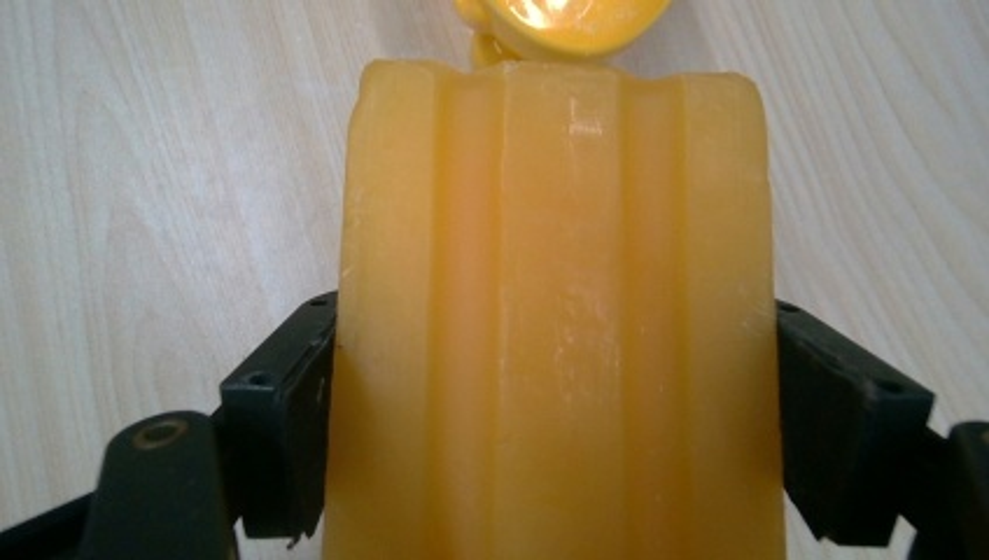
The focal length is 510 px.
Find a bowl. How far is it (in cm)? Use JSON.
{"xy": [560, 24], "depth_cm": 13.0}
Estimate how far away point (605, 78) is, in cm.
8.0
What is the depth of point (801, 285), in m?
0.189
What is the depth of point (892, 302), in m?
0.192
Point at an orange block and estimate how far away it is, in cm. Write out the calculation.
Position in the image: (549, 316)
Edge pixels: (339, 310), (775, 310)
Apparent size = 775 - 339 = 436 px
True size ≈ 6.7 cm
Depth = focal length * true size / apparent size = 510 * 6.7 / 436 = 7.8 cm
